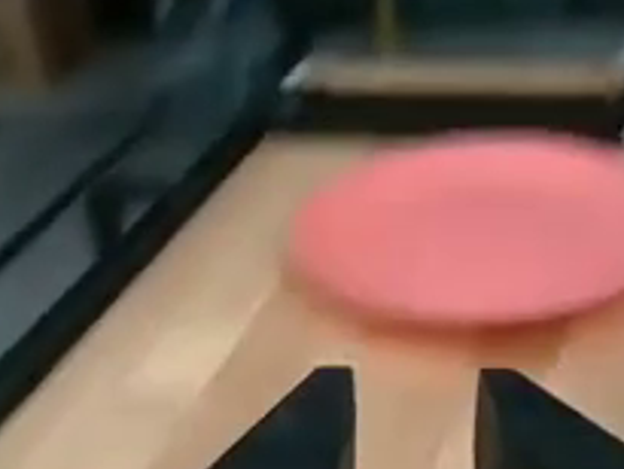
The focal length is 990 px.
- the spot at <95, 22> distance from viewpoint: 377 cm.
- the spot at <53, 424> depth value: 55 cm.
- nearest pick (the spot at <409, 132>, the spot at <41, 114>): The spot at <409, 132>.
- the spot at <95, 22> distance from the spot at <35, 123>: 48 cm.
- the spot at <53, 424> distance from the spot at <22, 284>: 211 cm.
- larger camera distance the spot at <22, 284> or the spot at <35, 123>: The spot at <35, 123>.
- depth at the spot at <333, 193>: 74 cm.
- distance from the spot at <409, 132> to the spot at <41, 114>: 302 cm.
